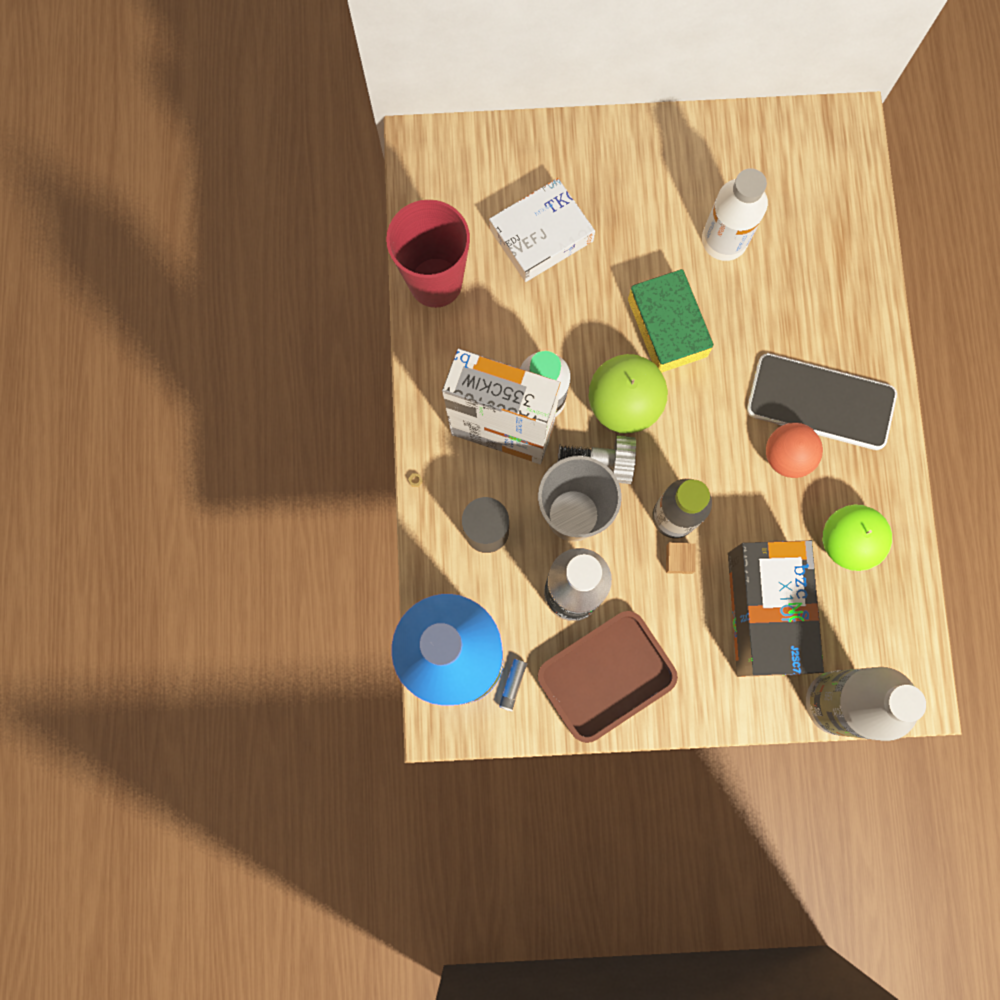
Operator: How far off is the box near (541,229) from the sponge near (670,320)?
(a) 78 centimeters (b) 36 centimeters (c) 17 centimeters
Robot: c
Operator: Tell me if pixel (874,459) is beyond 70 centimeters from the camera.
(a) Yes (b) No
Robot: a
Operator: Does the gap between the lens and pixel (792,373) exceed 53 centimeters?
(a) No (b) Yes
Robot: b
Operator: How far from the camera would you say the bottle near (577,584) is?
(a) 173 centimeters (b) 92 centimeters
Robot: b
